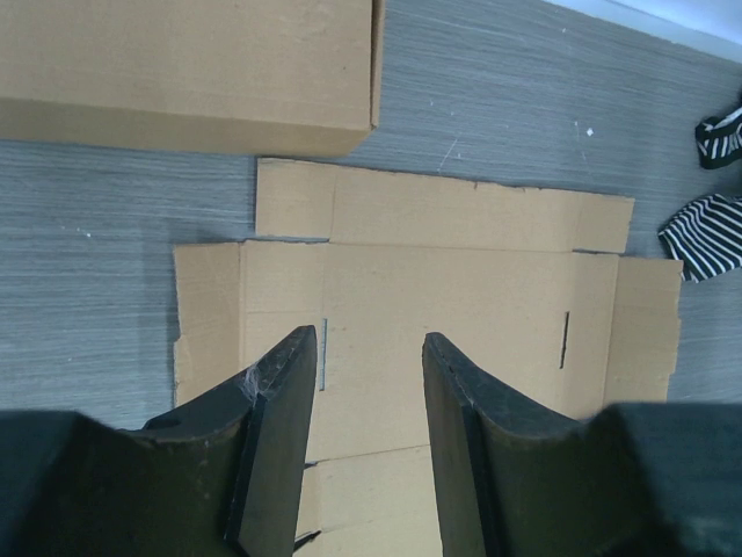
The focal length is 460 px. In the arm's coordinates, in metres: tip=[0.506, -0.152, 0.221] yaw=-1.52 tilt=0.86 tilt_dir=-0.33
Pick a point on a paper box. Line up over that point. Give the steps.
Paper box: pixel (235, 76)
Where the gripper would land: (259, 275)
Error right in the picture ~ -0.022 m
Error up in the picture ~ 0.121 m
Picture right, in the arm's axes = (cos(yaw), sin(yaw)) = (cos(-1.52), sin(-1.52)) = (0.051, -0.999)
Picture up, in the arm's axes = (-sin(yaw), cos(yaw)) = (0.999, 0.051)
Move = error right * picture right + error up * picture up = -0.022 * (0.051, -0.999) + 0.121 * (0.999, 0.051) = (0.120, 0.028) m
Target = tip + move = (0.506, -0.152) + (0.120, 0.028) = (0.626, -0.124) m
Distance to move = sqrt(0.120**2 + 0.028**2) = 0.123 m
Lined up before the move (within 0.02 m)? 0.123 >= 0.02, so no
